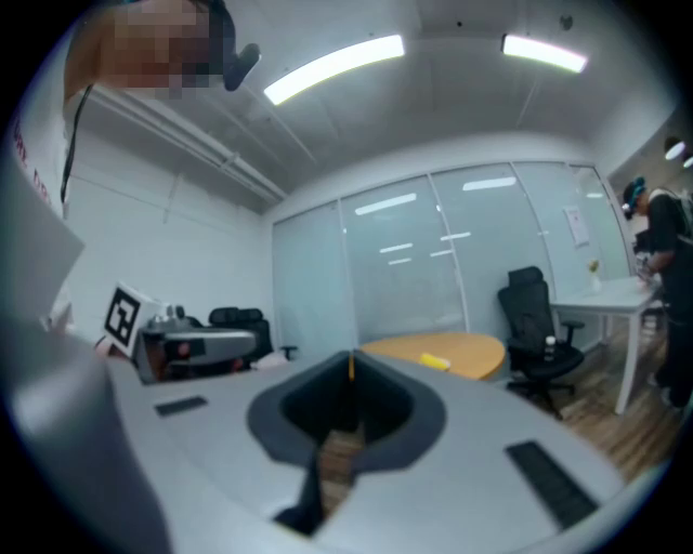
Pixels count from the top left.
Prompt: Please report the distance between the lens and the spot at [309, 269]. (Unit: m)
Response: Approximately 1.915 m

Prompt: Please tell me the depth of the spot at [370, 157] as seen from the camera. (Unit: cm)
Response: Approximately 182.2 cm

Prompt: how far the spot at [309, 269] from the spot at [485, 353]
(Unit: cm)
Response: Approximately 179.0 cm

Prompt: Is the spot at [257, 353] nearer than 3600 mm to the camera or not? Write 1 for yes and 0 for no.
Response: 1

